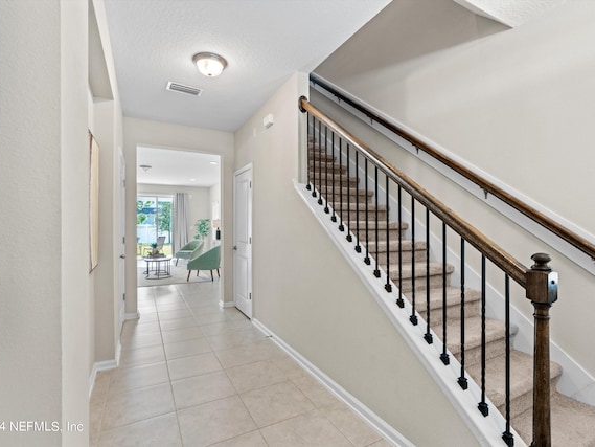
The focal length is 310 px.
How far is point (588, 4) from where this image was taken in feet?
6.04

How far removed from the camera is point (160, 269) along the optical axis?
28.6 ft

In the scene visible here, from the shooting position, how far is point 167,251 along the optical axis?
1228cm

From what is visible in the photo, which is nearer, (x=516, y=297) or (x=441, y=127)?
(x=516, y=297)

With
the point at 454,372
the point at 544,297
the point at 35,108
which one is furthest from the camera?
the point at 454,372

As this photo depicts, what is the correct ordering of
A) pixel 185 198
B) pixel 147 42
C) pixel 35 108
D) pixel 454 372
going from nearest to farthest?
pixel 35 108 < pixel 454 372 < pixel 147 42 < pixel 185 198

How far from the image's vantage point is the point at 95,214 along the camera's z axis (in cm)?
234

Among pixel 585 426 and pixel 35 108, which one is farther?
pixel 585 426

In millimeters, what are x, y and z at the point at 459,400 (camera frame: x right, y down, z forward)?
(777, 848, 1462)

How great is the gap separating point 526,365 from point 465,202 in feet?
4.03

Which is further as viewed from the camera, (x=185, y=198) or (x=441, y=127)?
(x=185, y=198)

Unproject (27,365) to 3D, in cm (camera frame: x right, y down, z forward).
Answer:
(-75, 39, 86)

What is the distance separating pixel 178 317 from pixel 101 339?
1477 mm

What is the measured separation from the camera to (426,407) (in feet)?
5.35

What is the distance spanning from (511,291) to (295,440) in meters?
1.80

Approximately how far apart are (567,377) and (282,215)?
8.08 ft

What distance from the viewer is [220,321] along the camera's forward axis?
3.98 m

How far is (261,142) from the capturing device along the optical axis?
12.1 ft

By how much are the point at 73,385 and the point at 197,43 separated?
2379 millimetres

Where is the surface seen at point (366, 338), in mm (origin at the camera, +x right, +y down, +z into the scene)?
(462, 770, 2049)

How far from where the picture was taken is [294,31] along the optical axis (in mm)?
2304

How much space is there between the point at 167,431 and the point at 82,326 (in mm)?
1049

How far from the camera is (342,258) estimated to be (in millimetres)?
2270
